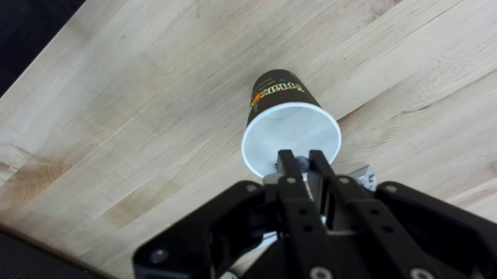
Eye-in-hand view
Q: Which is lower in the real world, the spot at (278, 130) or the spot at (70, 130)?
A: the spot at (70, 130)
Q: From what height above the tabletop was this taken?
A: ~30.9 cm
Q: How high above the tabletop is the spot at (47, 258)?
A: ~1.7 cm
